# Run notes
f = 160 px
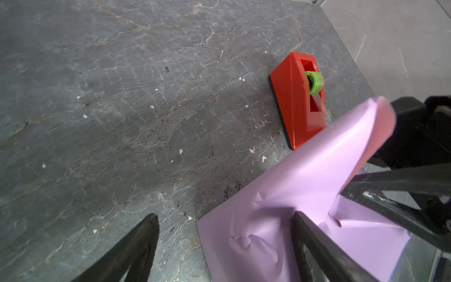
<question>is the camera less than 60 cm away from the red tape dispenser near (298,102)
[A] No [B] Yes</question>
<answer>[B]</answer>
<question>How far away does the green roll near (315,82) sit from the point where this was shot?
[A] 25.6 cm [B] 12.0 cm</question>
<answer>[A]</answer>
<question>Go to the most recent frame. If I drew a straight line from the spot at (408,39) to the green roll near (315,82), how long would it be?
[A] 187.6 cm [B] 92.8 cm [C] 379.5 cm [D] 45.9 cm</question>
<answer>[D]</answer>
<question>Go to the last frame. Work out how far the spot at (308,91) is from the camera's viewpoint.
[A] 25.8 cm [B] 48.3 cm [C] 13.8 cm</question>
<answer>[A]</answer>
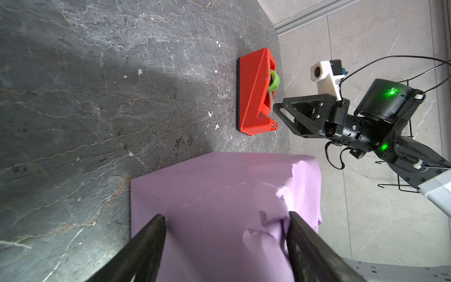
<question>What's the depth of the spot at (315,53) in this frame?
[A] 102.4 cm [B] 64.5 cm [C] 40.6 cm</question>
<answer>[B]</answer>
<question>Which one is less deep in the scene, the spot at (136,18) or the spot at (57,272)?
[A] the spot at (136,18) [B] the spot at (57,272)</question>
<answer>[B]</answer>
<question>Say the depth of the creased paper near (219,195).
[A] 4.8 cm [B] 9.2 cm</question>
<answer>[B]</answer>
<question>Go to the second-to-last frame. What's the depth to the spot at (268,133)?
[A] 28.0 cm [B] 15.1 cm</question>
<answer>[A]</answer>
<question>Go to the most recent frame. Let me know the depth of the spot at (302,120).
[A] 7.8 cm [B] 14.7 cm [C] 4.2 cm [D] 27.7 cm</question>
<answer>[D]</answer>
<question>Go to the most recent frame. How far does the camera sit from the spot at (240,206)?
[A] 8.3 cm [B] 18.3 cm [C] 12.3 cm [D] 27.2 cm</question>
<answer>[A]</answer>
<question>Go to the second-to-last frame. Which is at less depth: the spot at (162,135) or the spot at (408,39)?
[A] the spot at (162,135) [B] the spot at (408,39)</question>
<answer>[A]</answer>
